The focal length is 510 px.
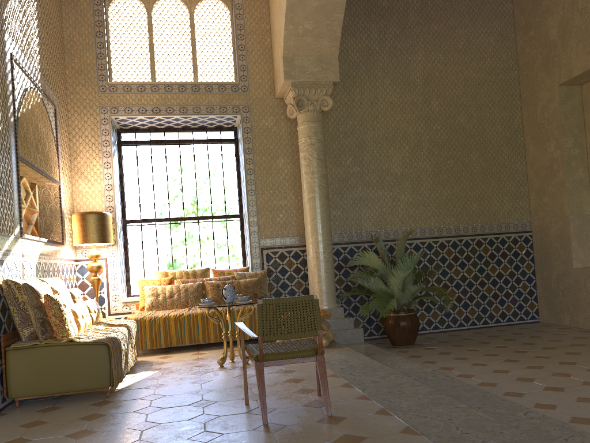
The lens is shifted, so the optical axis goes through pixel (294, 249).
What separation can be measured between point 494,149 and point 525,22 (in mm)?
3177

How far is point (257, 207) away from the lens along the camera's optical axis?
11532 millimetres

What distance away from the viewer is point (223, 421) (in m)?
5.13

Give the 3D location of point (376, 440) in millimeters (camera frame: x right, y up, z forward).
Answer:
(686, -1600, 4293)

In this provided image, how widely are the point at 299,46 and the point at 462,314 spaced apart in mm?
7274

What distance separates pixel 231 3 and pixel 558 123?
8037mm

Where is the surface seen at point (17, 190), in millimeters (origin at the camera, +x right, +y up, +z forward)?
(-3958, 846, 7278)

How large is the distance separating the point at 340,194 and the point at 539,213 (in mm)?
5023

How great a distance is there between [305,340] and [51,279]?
15.2ft

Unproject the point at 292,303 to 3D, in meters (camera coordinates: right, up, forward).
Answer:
(-0.02, -0.53, 5.07)

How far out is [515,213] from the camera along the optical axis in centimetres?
1282

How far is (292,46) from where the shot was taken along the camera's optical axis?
34.6 ft

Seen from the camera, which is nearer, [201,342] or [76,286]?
[201,342]

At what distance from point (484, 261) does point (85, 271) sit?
929 cm

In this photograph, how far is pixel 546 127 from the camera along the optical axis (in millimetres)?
12131

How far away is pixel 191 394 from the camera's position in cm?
636

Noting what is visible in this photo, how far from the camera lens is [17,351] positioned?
621 cm

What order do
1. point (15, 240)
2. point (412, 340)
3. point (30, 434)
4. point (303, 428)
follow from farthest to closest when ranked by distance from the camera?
1. point (412, 340)
2. point (15, 240)
3. point (30, 434)
4. point (303, 428)

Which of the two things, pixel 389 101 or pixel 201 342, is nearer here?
pixel 201 342

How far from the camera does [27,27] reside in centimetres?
830

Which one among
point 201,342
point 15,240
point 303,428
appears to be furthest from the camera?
point 201,342

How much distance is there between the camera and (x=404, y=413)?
496 centimetres

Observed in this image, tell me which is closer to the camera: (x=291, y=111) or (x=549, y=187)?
(x=291, y=111)
